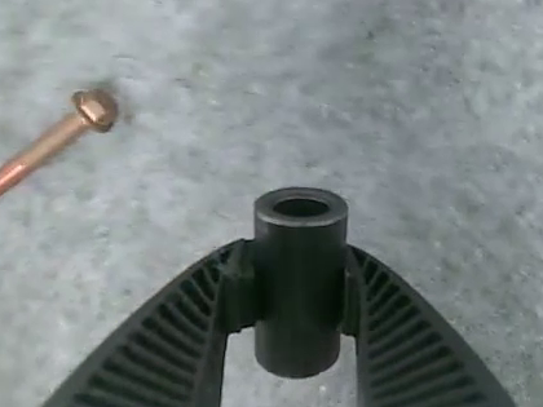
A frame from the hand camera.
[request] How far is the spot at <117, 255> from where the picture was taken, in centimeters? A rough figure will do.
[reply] 26
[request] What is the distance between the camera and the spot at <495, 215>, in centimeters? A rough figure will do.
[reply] 21
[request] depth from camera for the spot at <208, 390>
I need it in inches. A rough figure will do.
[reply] 4
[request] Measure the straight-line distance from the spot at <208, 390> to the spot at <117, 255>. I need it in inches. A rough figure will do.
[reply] 7
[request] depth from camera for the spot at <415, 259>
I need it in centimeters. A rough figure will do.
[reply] 22
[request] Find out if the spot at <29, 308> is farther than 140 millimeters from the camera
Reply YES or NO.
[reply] YES
